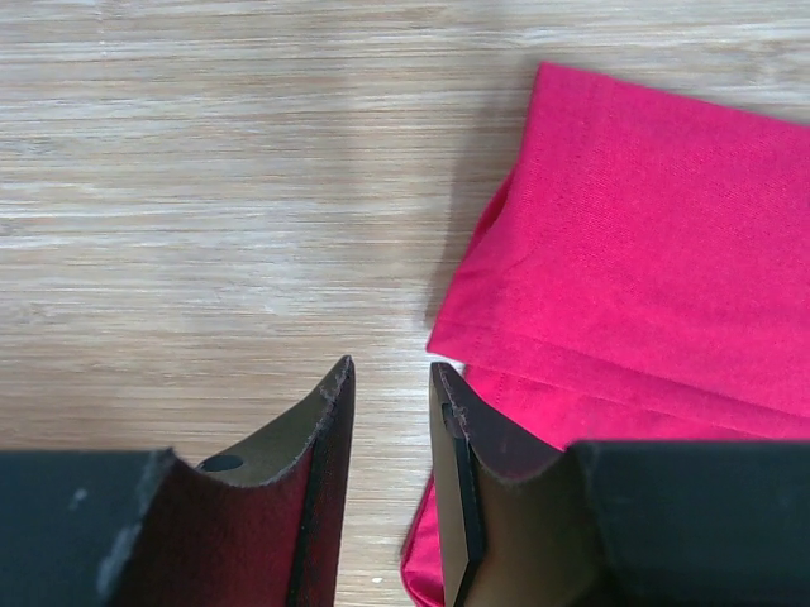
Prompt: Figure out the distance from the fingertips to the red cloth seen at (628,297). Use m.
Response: 0.086 m

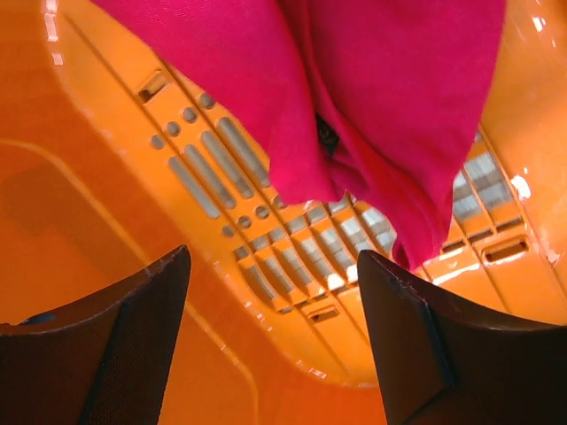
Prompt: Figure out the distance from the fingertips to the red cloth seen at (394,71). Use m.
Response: 0.103 m

